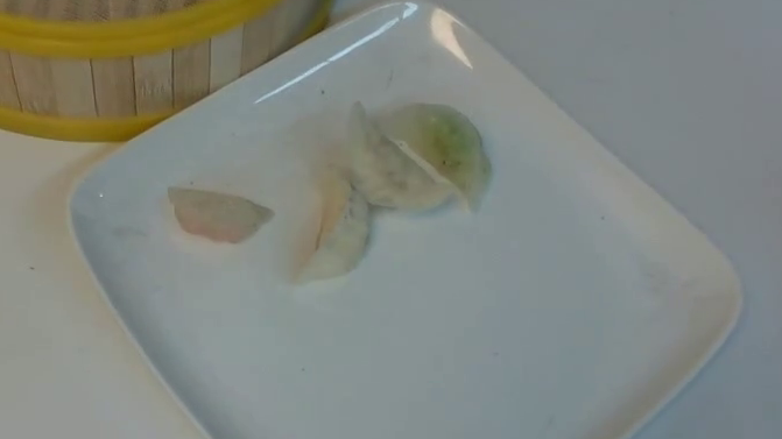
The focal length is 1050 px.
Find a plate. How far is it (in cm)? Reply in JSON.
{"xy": [418, 388], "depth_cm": 45.4}
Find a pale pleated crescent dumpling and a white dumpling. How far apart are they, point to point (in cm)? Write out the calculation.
Pale pleated crescent dumpling: at (434, 128), depth ≈ 51.1 cm
White dumpling: at (397, 184), depth ≈ 50.1 cm
Offset across the image ≈ 3.4 cm
Depth offset = 51.1 − 50.1 = 1.0 cm
Distance = √(offset across the image² + depth offset²) = √(3.4² + 1.0²) = 3.5 cm
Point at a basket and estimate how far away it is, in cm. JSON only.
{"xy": [56, 79], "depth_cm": 47.5}
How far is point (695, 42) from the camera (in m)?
0.567
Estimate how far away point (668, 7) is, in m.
0.579
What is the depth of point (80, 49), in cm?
45.8
